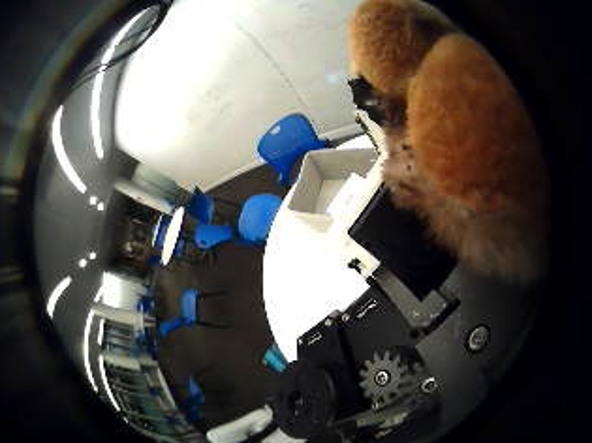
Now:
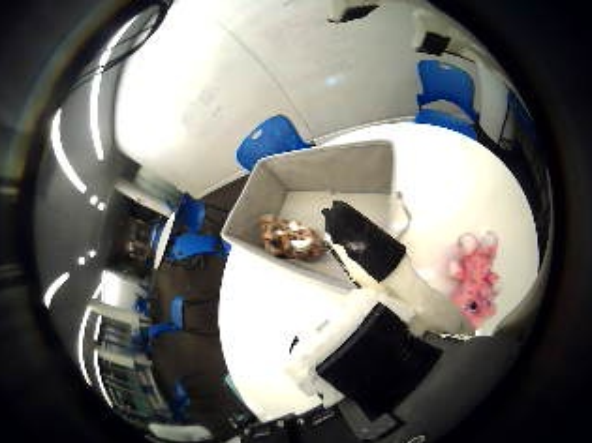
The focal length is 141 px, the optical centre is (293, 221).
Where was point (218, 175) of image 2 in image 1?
[219, 172]
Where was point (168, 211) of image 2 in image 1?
[168, 208]
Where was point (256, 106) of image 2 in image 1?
[265, 102]
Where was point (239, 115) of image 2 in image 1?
[248, 111]
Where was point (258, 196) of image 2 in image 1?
[308, 182]
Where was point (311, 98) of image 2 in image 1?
[318, 97]
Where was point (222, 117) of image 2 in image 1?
[230, 112]
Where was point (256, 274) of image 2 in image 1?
[303, 247]
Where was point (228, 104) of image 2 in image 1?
[237, 100]
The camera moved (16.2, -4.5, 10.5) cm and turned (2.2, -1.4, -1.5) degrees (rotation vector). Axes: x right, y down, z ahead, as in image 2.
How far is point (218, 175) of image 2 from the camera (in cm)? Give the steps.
Match in image 1: (219, 172)
Lens distortion: too large to triangulate
Depth by eye ~ 261.5 cm
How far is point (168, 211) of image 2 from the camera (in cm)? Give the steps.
Match in image 1: (168, 208)
Lens distortion: too large to triangulate
Depth by eye ~ 398.5 cm
